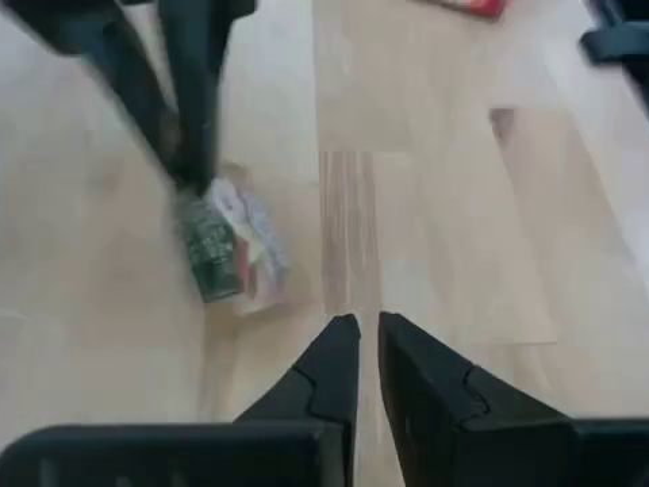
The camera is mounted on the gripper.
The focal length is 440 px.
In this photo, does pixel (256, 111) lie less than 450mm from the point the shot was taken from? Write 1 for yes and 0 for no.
1
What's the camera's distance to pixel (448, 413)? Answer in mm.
Approximately 61mm.
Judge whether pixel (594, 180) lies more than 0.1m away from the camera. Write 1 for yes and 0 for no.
1
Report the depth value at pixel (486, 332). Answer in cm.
That's 17.5cm.
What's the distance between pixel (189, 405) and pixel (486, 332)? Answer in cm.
11.7cm or so.
